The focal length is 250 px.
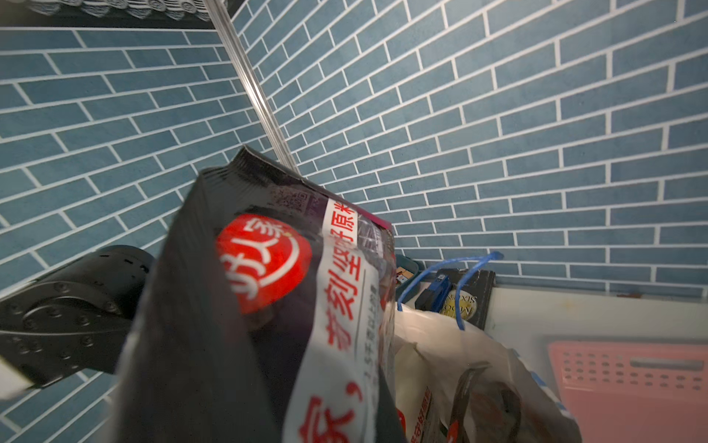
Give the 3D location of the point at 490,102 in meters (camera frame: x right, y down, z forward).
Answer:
(0.258, -0.228, 0.479)

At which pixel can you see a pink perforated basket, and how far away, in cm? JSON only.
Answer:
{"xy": [628, 375], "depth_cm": 35.5}

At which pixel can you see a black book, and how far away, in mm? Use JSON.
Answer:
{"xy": [471, 299], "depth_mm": 605}

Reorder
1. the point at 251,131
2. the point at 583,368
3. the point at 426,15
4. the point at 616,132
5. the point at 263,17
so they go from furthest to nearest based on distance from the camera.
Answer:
the point at 251,131 > the point at 263,17 > the point at 426,15 > the point at 616,132 > the point at 583,368

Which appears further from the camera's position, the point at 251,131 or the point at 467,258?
the point at 251,131

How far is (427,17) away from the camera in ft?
1.532

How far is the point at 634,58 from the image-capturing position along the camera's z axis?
0.361 metres

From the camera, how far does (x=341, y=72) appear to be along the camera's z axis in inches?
23.92

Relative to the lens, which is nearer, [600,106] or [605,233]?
[600,106]

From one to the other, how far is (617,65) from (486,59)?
18.3 centimetres

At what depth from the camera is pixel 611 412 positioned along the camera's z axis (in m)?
0.358

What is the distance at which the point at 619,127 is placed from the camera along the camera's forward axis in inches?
15.83

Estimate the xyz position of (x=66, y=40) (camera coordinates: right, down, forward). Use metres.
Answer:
(-0.553, -0.334, 0.474)

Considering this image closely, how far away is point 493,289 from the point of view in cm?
63.2

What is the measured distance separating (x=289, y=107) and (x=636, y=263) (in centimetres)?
88.1

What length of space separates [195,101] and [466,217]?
0.743 metres

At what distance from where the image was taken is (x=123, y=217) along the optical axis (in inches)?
20.53

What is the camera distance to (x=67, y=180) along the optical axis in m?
0.465

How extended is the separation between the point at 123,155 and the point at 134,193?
7.5cm

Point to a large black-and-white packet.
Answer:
(267, 260)
